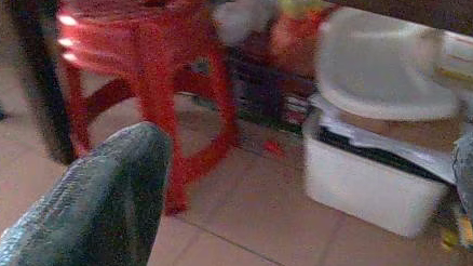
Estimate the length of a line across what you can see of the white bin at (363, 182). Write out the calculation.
Actual size ≈ 30.7 cm
Opposite edges: (305, 149), (428, 220)
Apparent size = √((428 - 305)² + (220 - 149)²) = 142 px
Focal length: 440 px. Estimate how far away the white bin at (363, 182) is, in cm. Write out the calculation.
Distance = focal length × actual size / apparent size = 440 × 30.7 / 142 = 95.1 cm
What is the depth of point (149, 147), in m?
0.088
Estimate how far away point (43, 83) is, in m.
0.973
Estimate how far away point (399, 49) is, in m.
1.068
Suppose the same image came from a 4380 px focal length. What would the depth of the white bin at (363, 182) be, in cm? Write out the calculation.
Distance = focal length × actual size / apparent size = 4380 × 30.7 / 142 = 946.9 cm
